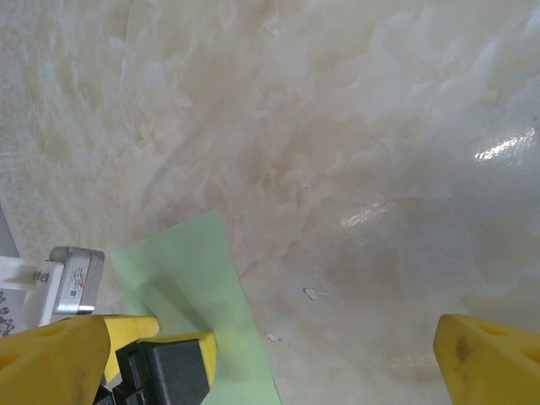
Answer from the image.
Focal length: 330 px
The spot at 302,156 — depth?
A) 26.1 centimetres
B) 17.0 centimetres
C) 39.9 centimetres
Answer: B
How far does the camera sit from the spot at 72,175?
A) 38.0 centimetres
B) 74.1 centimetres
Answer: A
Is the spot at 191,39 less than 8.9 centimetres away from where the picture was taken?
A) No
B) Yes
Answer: A
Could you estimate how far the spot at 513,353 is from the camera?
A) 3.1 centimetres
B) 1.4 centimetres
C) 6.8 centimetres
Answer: C
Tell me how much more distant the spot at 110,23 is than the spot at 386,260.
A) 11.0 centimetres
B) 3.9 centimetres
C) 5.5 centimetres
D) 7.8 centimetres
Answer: A
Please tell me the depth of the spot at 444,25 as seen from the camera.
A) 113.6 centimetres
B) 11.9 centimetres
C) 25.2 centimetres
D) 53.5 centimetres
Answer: B
